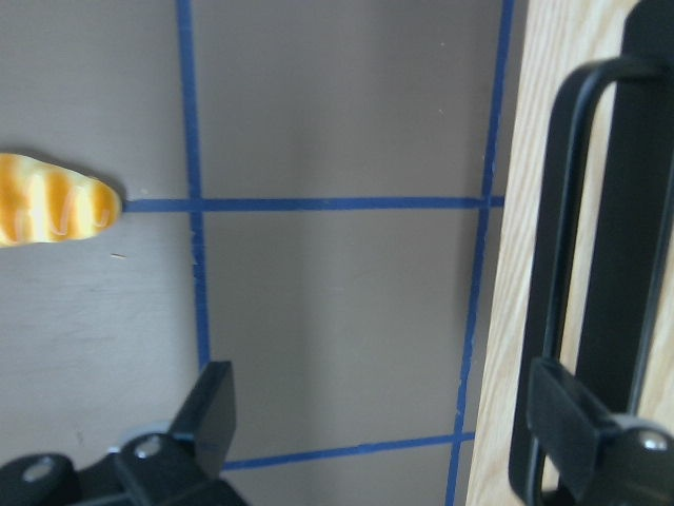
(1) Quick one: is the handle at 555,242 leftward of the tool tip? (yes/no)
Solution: no
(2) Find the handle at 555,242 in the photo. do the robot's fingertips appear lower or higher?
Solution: lower
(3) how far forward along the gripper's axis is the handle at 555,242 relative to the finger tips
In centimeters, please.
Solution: 1.0cm
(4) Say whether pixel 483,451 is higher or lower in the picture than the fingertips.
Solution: lower
